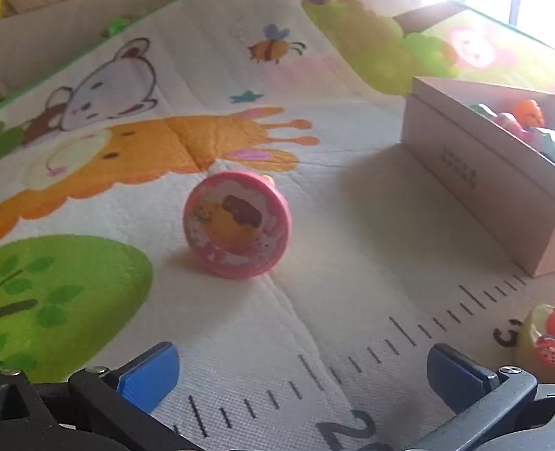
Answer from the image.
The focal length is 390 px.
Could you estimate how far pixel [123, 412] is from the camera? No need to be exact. 3 inches
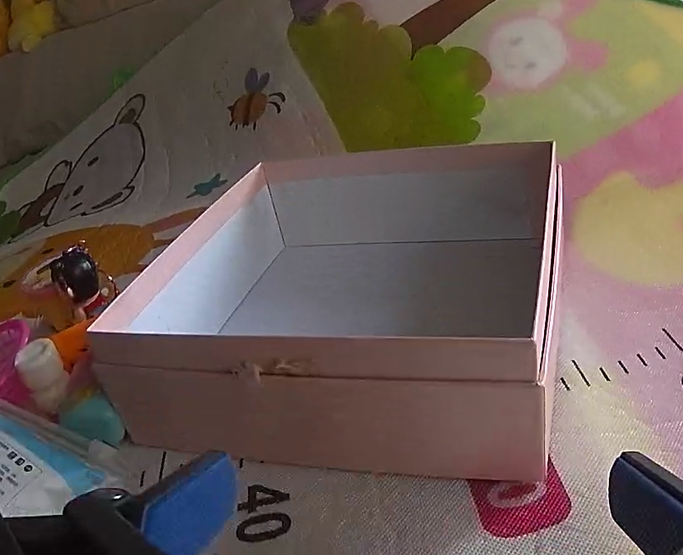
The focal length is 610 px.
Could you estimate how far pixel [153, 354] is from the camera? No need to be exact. 10 inches
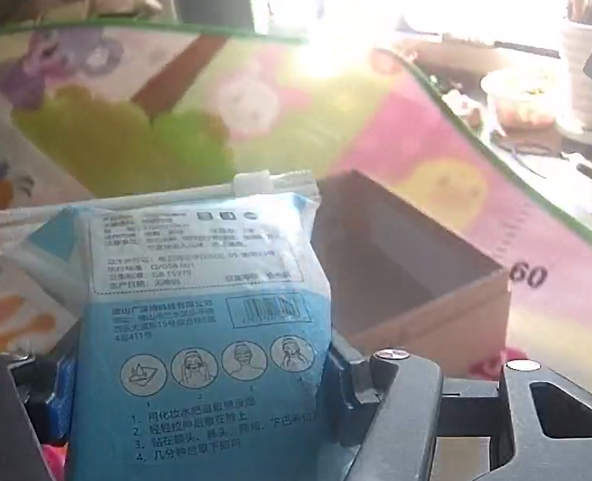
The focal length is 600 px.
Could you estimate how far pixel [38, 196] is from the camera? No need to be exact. 24 inches
